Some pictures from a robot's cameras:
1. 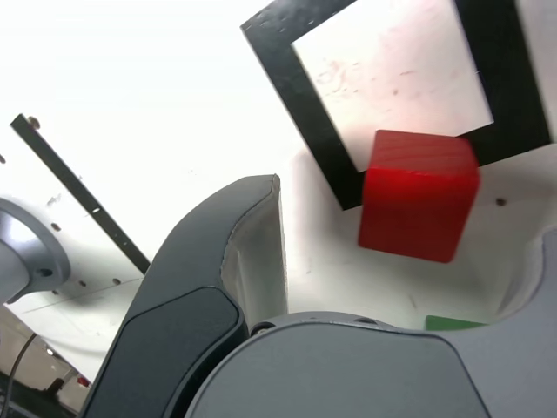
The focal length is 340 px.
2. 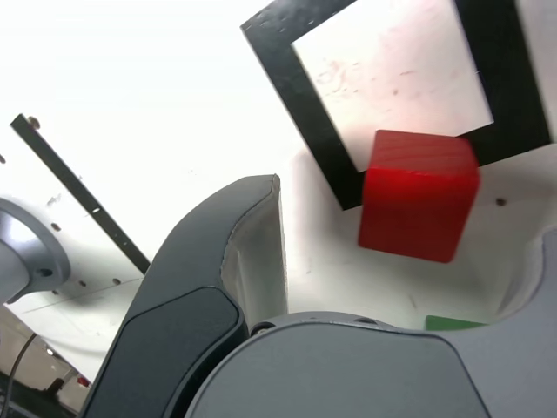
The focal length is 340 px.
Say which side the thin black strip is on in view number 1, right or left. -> left
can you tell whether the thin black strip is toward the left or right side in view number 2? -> left
